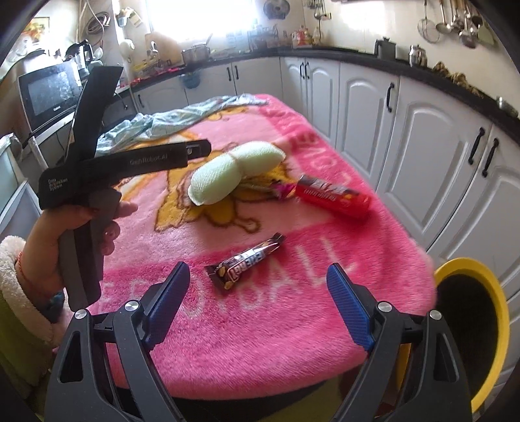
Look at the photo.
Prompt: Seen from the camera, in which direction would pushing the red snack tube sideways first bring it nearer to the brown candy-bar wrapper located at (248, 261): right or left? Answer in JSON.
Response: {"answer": "left"}

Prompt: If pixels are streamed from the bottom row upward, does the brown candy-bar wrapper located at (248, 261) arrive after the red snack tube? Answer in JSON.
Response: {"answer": "no"}

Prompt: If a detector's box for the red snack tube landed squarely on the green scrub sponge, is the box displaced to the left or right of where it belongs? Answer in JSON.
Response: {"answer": "left"}

